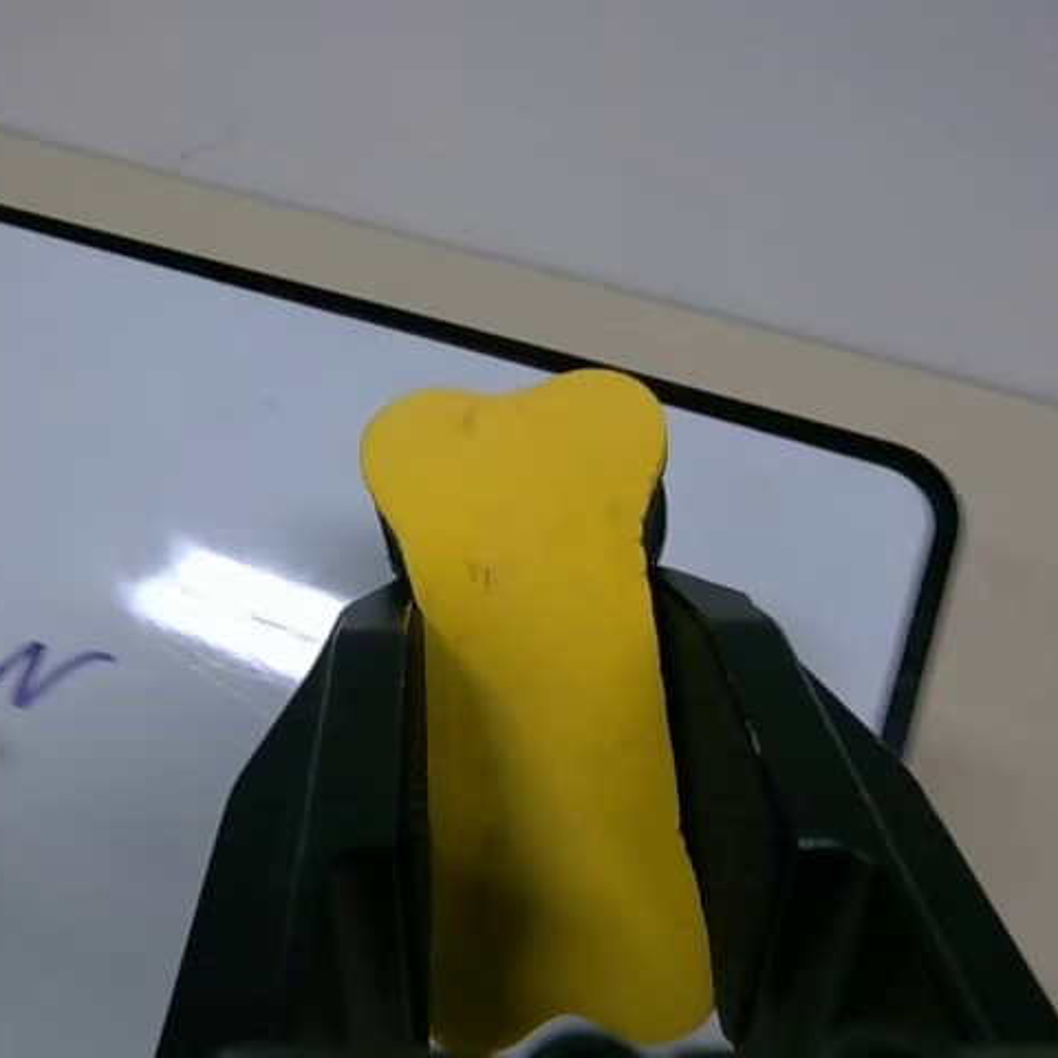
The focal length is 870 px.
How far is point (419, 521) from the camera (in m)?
0.099
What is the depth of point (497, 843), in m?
0.084
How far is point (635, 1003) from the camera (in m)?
0.079
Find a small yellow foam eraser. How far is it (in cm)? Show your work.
Pixel: (514, 497)
Edge pixels: (509, 395), (560, 1012)
Apparent size = sqrt((560 - 509)^2 + (1012 - 395)^2) = 619 px
Physical size ≈ 6.7 cm
Depth = focal length * physical size / apparent size = 870 * 6.7 / 619 = 9.4 cm
